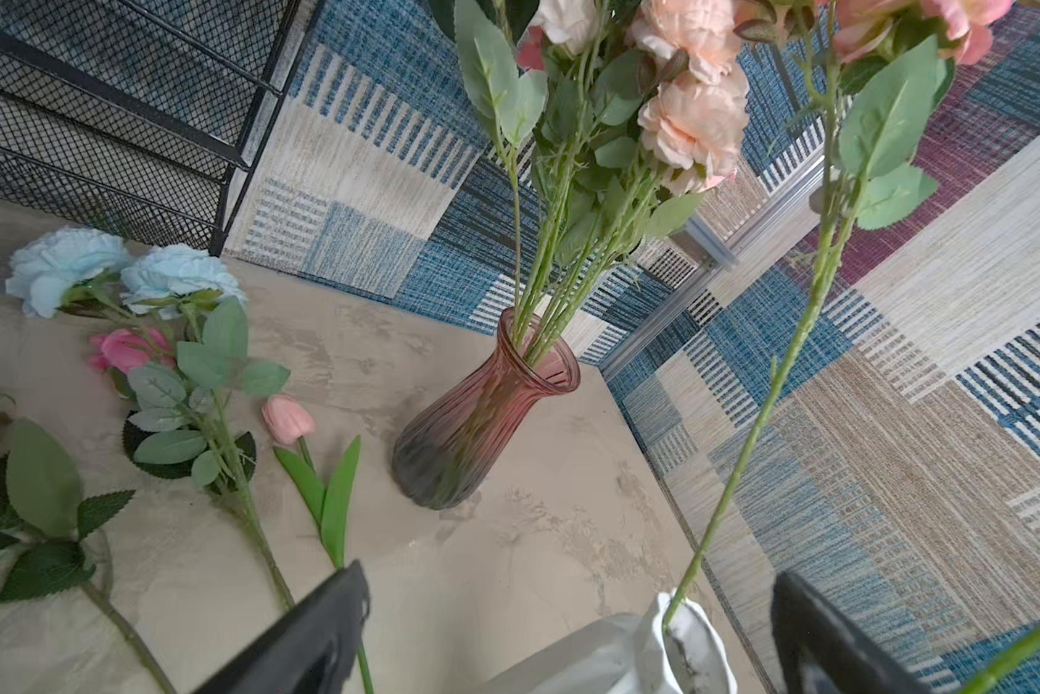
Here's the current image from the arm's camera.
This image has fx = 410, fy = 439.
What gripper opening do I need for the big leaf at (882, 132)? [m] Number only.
0.032
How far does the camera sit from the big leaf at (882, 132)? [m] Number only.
0.192
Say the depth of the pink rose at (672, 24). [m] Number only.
0.251
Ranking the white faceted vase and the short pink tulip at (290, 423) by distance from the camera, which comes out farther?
short pink tulip
